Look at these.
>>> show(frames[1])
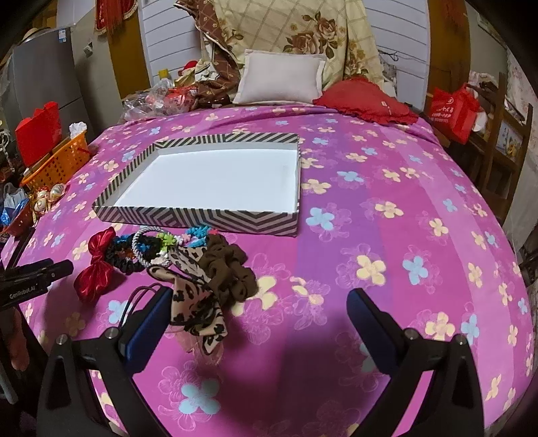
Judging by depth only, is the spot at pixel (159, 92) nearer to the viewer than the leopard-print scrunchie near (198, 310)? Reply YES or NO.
NO
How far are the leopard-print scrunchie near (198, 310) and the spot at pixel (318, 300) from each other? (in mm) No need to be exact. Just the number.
110
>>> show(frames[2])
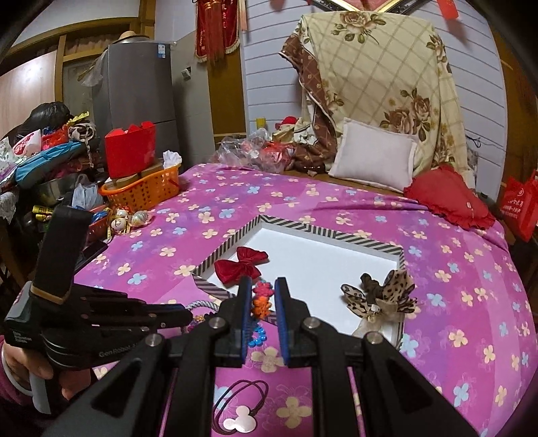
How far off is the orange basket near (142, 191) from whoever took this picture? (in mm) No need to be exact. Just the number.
614
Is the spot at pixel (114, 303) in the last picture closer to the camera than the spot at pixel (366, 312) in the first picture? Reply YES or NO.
NO
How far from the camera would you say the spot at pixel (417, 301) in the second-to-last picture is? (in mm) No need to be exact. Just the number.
158
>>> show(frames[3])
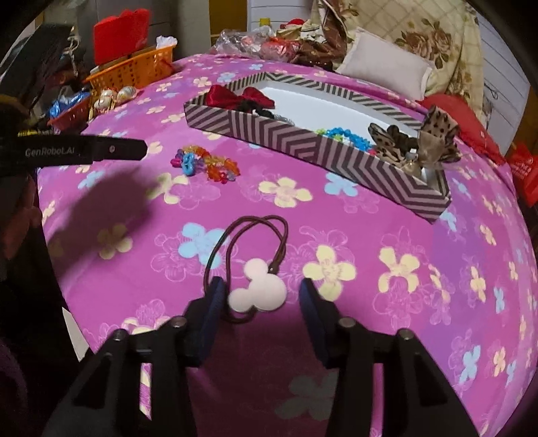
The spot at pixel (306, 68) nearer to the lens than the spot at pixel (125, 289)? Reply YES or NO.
NO
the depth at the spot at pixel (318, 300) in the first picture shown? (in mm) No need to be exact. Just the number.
179
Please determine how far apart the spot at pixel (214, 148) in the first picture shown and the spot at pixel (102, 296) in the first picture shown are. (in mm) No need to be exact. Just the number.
343
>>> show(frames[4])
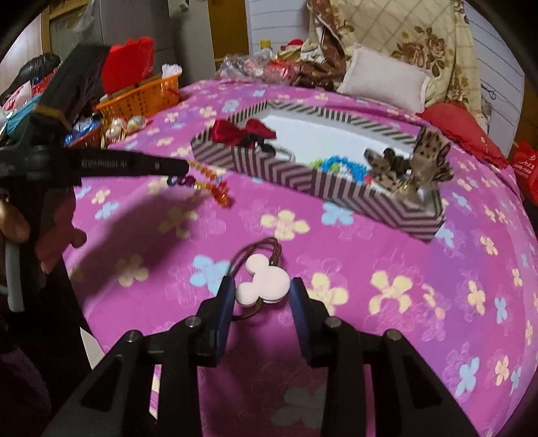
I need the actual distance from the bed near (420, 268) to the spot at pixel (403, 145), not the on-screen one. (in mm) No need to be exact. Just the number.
259
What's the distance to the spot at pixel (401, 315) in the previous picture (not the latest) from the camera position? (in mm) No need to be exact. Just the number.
112
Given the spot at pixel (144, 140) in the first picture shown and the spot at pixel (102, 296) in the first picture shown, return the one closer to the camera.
spot at pixel (102, 296) in the first picture shown
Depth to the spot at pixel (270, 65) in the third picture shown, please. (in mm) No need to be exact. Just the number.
552
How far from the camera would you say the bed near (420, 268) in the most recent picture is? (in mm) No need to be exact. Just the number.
149
